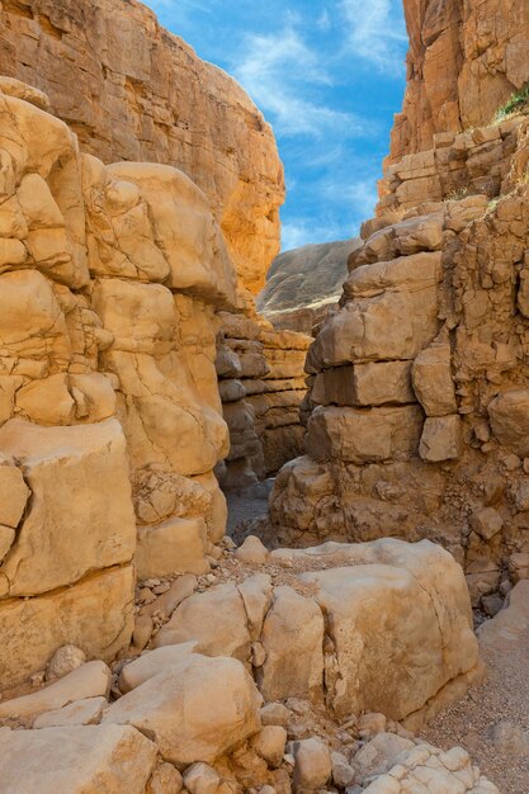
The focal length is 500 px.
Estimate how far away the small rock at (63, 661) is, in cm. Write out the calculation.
Opposite edges: (44, 678), (85, 654)
Real size ≈ 36.0 cm
Apparent size = √((85 − 44)² + (678 − 654)²) = 48 px
Depth = focal length × real size ÷ apparent size = 500 × 36.0 ÷ 48 = 375.0 cm
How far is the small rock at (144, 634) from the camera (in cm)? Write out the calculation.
Opposite edges: (147, 615), (140, 650)
Real size ≈ 32.0 cm
Apparent size = √((147 − 140)² + (650 − 615)²) = 36 px
Depth = focal length × real size ÷ apparent size = 500 × 32.0 ÷ 36 = 444.4 cm
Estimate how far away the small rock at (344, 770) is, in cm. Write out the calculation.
Opposite edges: (339, 752), (340, 789)
Real size ≈ 27.2 cm
Apparent size = √((340 − 339)² + (789 − 752)²) = 37 px
Depth = focal length × real size ÷ apparent size = 500 × 27.2 ÷ 37 = 367.6 cm
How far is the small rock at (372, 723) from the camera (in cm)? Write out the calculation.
Opposite edges: (357, 724), (387, 724)
Real size ≈ 26.6 cm
Apparent size = 387 − 357 = 30 px
Depth = focal length × real size ÷ apparent size = 500 × 26.6 ÷ 30 = 443.3 cm
